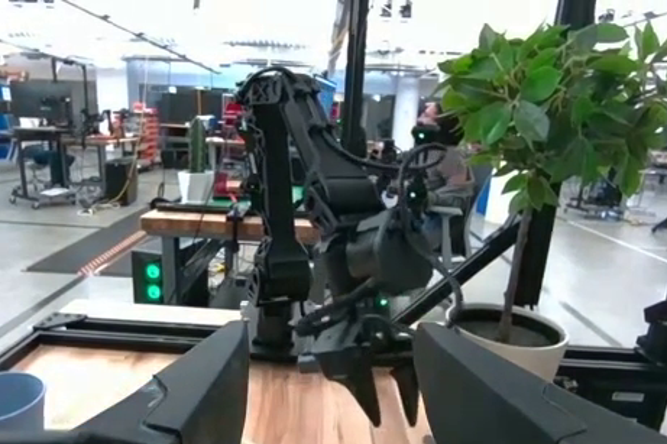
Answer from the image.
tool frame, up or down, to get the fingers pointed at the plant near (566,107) up
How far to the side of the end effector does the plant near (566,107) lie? right 23.0 cm
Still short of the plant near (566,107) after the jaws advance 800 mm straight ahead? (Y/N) N
